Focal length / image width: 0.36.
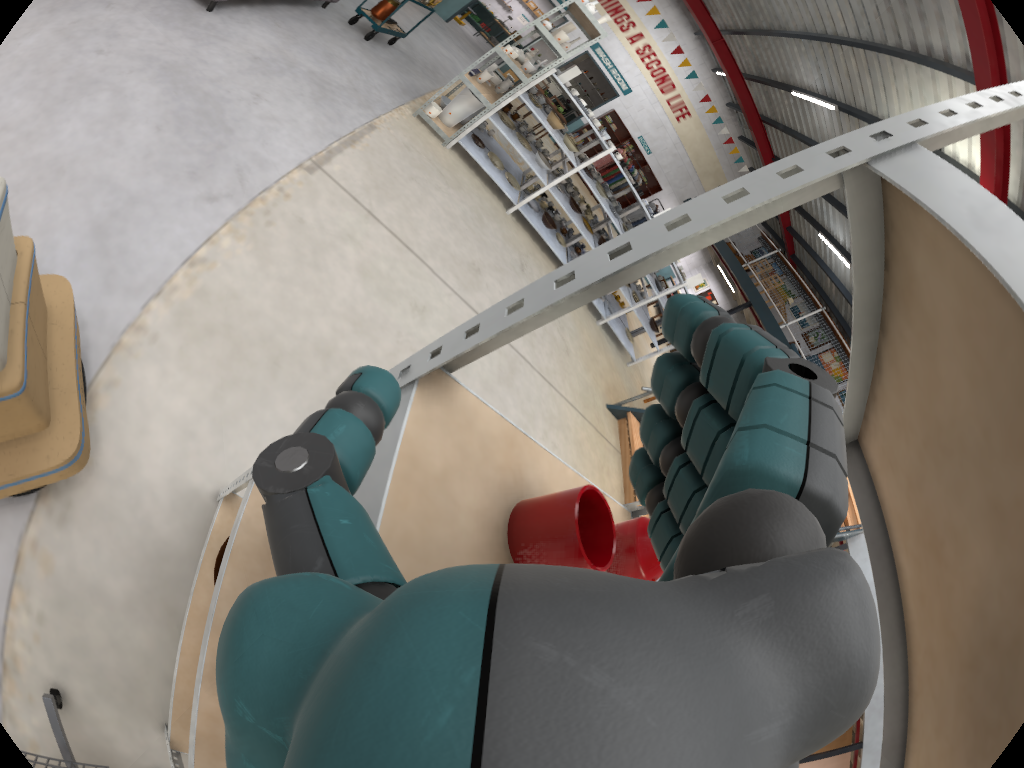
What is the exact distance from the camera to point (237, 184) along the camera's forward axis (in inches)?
44.58

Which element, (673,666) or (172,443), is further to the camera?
(172,443)

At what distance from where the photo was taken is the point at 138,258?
0.736m

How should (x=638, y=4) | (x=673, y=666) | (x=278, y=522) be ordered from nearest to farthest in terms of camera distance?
1. (x=673, y=666)
2. (x=278, y=522)
3. (x=638, y=4)

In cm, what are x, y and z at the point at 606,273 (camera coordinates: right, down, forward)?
(5.4, -6.4, 20.2)

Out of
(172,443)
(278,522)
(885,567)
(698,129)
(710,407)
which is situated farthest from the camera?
(698,129)

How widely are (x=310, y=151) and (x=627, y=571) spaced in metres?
2.267

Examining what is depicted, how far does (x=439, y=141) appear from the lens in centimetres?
285.6

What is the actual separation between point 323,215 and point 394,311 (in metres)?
0.620

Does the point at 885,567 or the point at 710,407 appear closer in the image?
the point at 710,407

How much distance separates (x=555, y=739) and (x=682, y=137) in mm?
11224

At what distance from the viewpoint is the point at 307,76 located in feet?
5.399

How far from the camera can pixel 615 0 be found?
5.102m

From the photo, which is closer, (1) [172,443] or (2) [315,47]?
(1) [172,443]

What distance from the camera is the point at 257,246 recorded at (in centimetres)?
117.7

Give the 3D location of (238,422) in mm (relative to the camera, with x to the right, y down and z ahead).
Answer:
(-874, 123, 955)

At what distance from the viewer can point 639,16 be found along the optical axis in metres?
5.344

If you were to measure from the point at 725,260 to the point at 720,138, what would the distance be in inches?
162.92

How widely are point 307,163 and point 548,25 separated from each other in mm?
2373

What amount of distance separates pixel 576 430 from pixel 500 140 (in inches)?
163.35

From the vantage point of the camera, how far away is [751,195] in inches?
6.15

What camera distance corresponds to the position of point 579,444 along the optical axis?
2.864 m

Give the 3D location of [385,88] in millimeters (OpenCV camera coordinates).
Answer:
(-1128, -2635, 2424)
